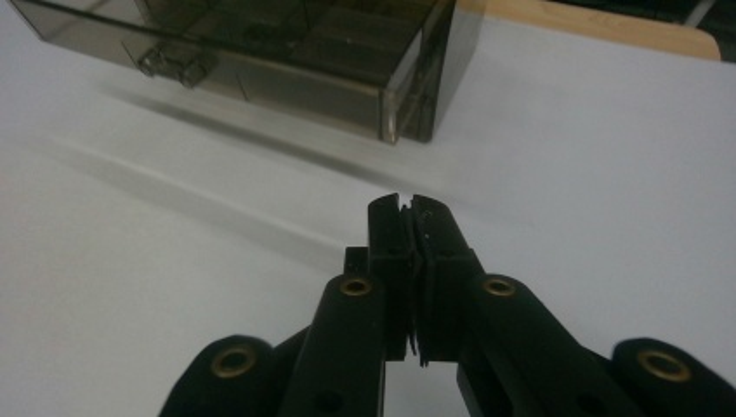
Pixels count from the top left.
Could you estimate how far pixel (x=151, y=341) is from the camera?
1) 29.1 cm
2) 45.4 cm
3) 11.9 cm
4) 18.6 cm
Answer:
4)
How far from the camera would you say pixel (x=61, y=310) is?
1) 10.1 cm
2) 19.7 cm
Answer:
2)
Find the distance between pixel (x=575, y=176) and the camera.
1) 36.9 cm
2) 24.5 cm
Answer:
2)
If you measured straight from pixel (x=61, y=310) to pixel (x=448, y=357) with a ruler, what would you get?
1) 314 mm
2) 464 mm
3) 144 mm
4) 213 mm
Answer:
4)
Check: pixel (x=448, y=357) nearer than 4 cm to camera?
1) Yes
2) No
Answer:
2)
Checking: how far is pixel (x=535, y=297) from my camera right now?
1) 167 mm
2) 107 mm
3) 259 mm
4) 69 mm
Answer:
4)
